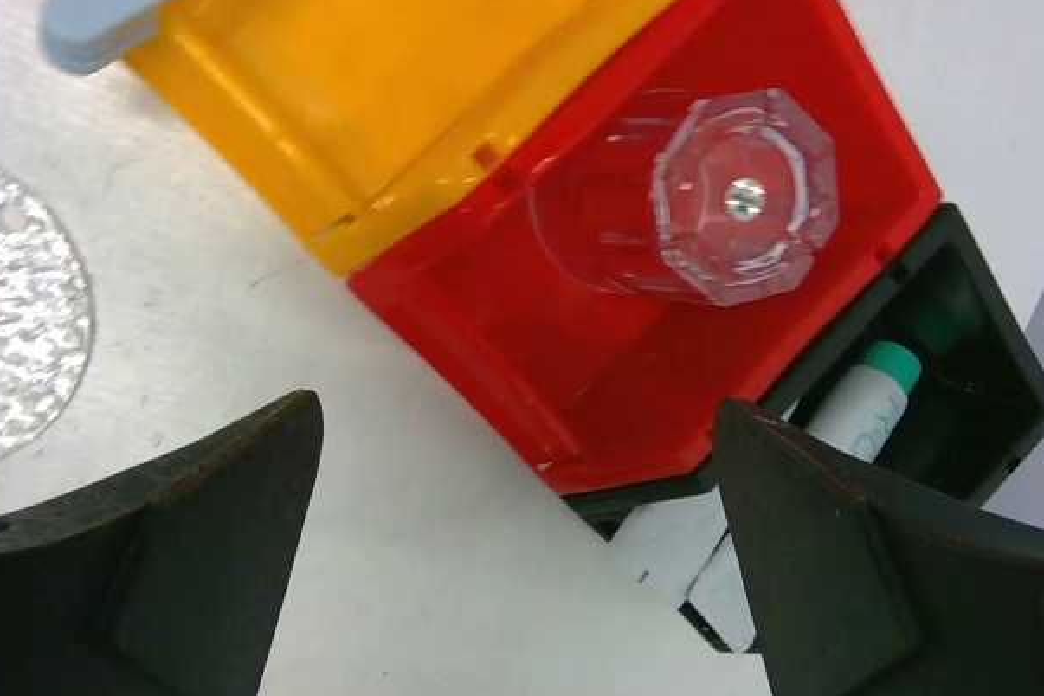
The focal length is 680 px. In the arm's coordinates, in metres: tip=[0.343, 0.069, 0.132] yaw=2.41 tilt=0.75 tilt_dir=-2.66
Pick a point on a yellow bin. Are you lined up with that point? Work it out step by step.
Yellow bin: at (367, 61)
Spot straight below the gripper: (436, 333)
Gap right in the picture ~ -0.015 m
Gap up in the picture ~ 0.095 m
Picture right, in the arm's axes = (cos(yaw), sin(yaw)) = (cos(2.41), sin(2.41)) = (-0.744, 0.668)
Picture up, in the arm's axes = (-sin(yaw), cos(yaw)) = (-0.668, -0.744)
Move = gap right * picture right + gap up * picture up = -0.015 * (-0.744, 0.668) + 0.095 * (-0.668, -0.744) = (-0.052, -0.081) m
Target = tip + move = (0.343, 0.069) + (-0.052, -0.081) = (0.291, -0.012) m
Distance to move = sqrt((-0.052)**2 + (-0.081)**2) = 0.096 m
Lined up (within 0.02 m)? 0.096 >= 0.02, so no
